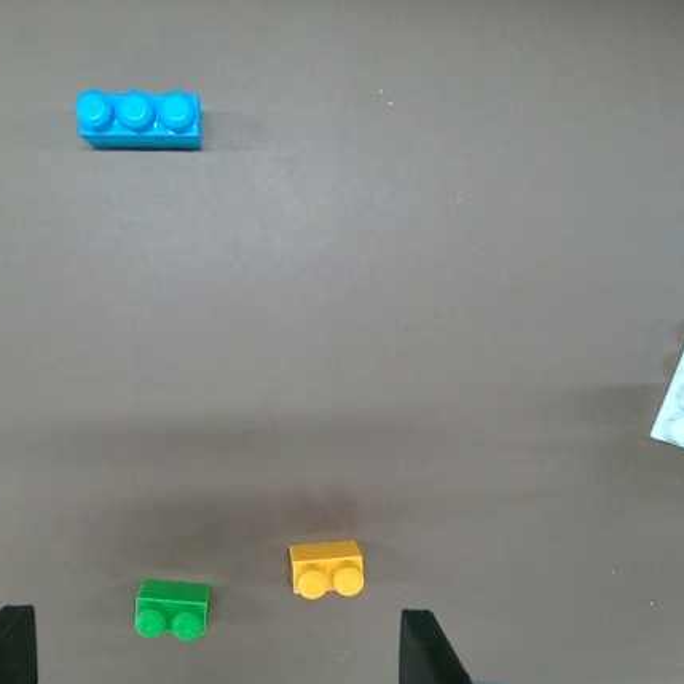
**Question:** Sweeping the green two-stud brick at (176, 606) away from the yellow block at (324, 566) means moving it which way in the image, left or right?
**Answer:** Left.

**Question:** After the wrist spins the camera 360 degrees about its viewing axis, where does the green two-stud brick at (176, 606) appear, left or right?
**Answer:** Left.

